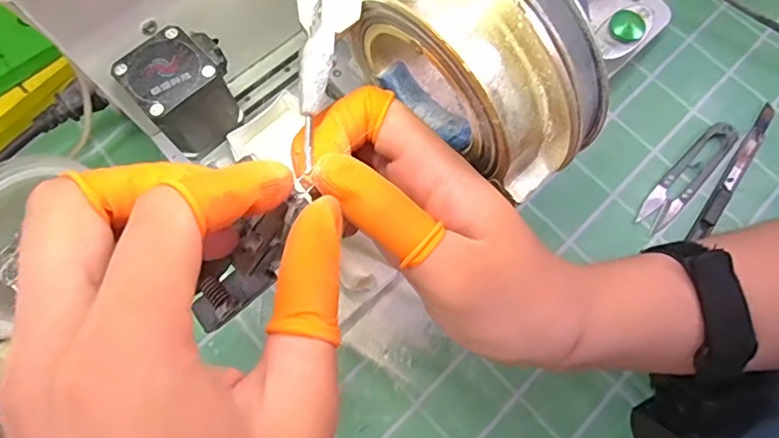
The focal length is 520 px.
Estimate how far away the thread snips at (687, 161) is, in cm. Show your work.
Edges: (728, 123), (638, 222)
Actual span: about 9.4 cm
Apparent span = sqrt((728 - 638)^2 + (222 - 123)^2) = 134 px
Distance from the camera = focal length * actual span / apparent span = 520 * 9.4 / 134 = 36.5 cm
